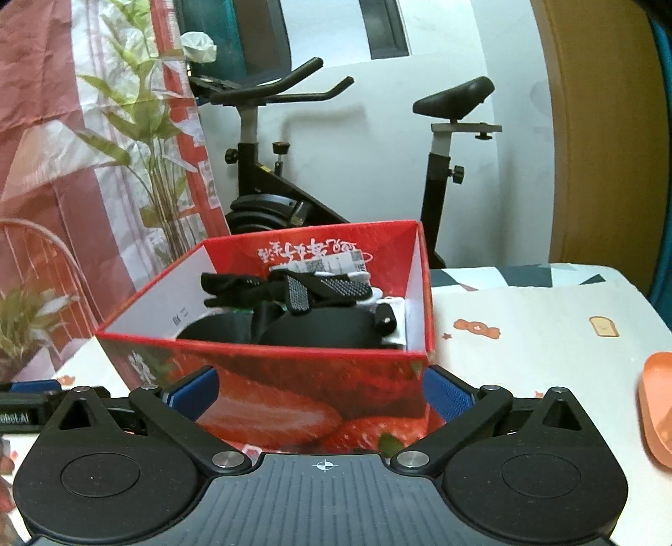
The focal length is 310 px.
1. Give me the range from the camera to the point at <166, 155>.
0.659 m
2. How far into the scene is the point at <432, 267>, counting from the camera?
0.931 m
3. the point at <145, 231> or the point at <90, 312> nearer to camera
The point at <90, 312>
